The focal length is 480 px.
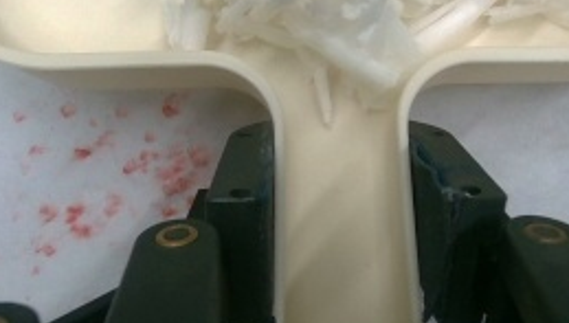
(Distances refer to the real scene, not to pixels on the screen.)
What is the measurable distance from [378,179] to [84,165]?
0.073m

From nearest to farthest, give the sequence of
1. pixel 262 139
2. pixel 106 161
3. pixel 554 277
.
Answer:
pixel 554 277 < pixel 262 139 < pixel 106 161

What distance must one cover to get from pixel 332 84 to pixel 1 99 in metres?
0.085

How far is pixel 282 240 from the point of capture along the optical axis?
0.315 feet

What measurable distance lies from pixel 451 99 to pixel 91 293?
9.8 centimetres

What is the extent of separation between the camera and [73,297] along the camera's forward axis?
0.116 meters

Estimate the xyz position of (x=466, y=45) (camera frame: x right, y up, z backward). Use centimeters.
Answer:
(4.0, 2.6, -10.4)

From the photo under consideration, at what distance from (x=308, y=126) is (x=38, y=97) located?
7.1cm

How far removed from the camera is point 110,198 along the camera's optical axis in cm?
11.9

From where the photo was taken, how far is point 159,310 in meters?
0.057

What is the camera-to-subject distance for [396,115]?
0.305 feet

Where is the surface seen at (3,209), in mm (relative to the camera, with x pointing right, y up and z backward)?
(-69, -12, -121)

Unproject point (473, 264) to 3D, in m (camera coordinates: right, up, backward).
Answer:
(0.030, -0.016, -0.073)

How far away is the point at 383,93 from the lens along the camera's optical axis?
0.098 meters

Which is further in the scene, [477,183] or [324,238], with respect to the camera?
[324,238]

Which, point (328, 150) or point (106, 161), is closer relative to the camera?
point (328, 150)

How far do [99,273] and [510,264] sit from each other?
93 mm

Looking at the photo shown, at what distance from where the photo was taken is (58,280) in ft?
0.385

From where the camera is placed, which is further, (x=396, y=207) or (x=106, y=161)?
(x=106, y=161)

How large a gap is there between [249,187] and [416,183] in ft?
0.103

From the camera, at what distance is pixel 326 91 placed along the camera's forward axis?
10.1 cm

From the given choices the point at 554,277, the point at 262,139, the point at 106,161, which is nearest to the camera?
the point at 554,277

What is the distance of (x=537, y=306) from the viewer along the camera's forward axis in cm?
5.7
